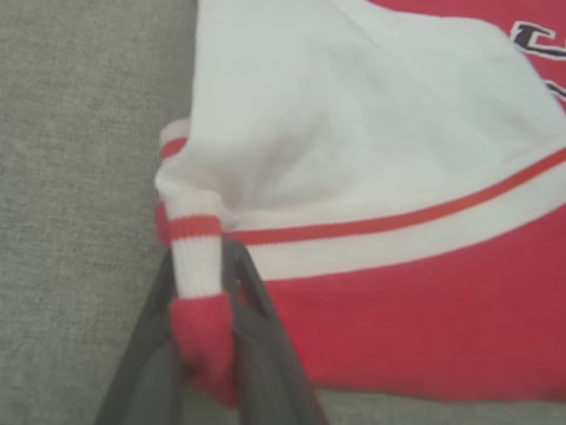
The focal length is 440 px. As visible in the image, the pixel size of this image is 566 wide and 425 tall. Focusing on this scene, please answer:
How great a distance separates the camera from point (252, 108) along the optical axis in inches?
4.05

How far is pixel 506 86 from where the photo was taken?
153mm

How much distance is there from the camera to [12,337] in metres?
0.09

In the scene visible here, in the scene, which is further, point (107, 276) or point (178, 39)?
point (178, 39)

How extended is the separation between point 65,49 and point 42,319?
0.09 m

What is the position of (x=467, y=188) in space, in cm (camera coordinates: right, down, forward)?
(5.0, -0.7, 12.9)

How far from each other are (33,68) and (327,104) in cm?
8.7

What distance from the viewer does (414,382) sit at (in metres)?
0.11

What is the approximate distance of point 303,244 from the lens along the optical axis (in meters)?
0.11

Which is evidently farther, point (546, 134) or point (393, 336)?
point (546, 134)

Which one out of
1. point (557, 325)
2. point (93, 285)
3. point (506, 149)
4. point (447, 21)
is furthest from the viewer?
point (447, 21)

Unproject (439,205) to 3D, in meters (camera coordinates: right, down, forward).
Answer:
(0.041, -0.002, 0.124)

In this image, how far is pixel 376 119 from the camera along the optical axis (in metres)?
0.13

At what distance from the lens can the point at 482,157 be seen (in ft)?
0.45

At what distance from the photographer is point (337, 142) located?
0.12 m

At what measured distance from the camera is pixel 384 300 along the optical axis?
4.28 inches

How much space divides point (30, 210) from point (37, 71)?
0.05 meters

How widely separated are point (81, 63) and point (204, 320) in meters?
0.10

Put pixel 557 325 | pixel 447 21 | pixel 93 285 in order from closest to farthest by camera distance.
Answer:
pixel 93 285, pixel 557 325, pixel 447 21

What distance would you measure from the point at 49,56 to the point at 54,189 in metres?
0.05

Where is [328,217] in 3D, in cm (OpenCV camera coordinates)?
(1.1, 0.1, 11.3)

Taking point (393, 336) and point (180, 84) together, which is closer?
point (393, 336)
